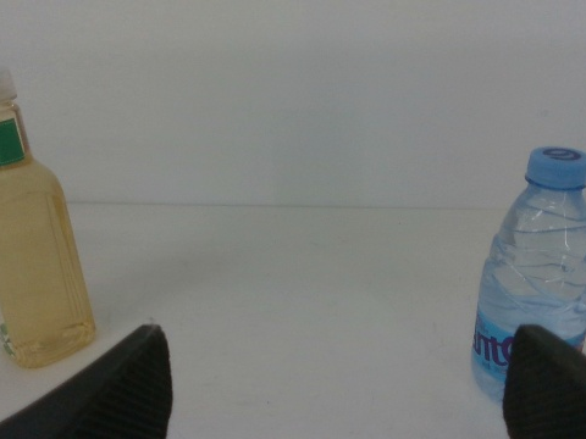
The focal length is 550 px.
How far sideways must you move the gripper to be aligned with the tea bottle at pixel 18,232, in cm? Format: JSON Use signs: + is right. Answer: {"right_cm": -19.3}
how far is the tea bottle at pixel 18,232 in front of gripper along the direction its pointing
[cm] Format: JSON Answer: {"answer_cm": 22.8}
